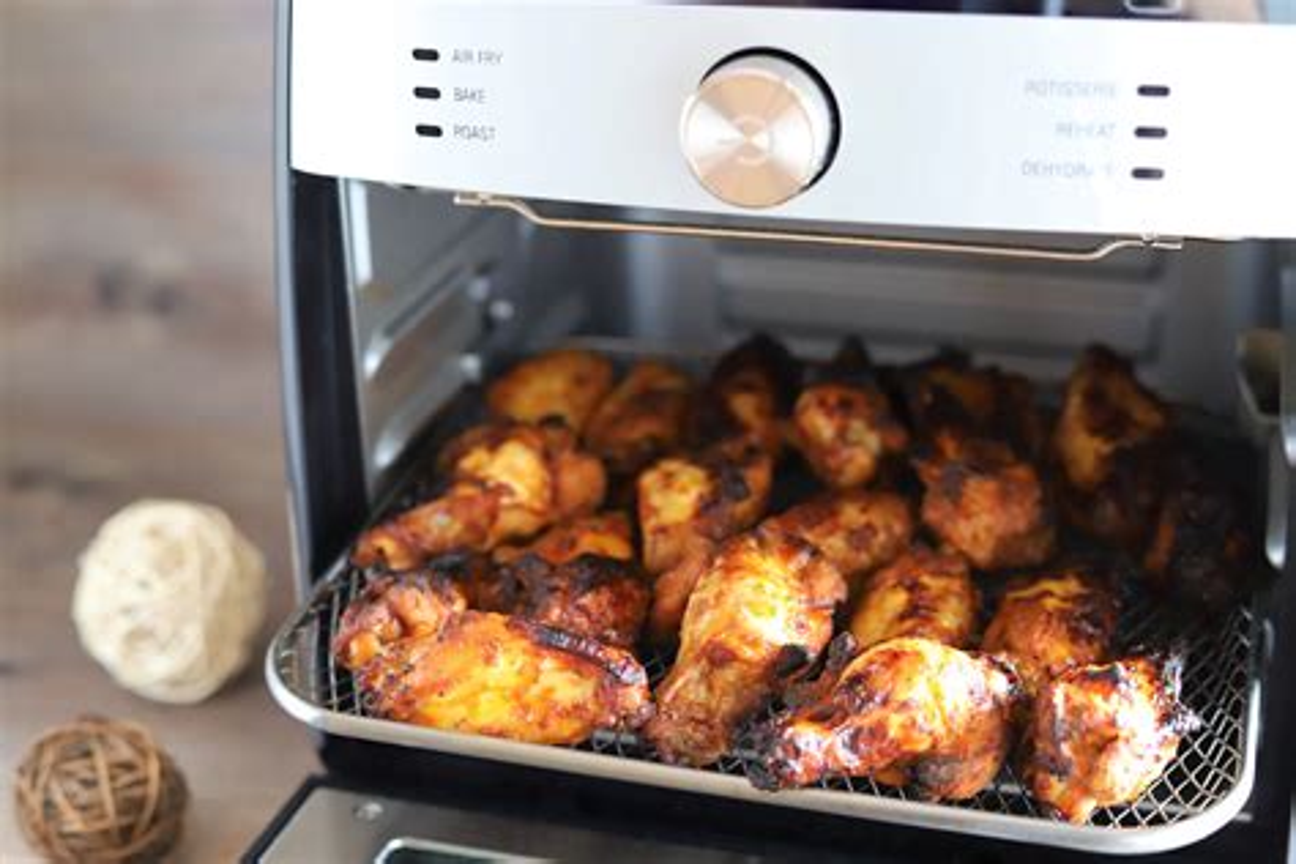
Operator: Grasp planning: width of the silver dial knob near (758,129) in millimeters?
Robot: approximately 42 millimeters
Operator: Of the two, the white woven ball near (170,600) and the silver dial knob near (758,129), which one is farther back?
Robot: the white woven ball
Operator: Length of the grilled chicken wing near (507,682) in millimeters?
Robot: approximately 79 millimeters
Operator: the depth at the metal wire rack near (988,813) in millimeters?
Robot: approximately 764 millimeters
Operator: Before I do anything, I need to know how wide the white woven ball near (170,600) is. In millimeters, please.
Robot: approximately 62 millimeters
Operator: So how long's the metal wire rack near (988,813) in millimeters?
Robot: approximately 277 millimeters
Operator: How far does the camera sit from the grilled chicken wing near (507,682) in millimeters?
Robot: approximately 799 millimeters
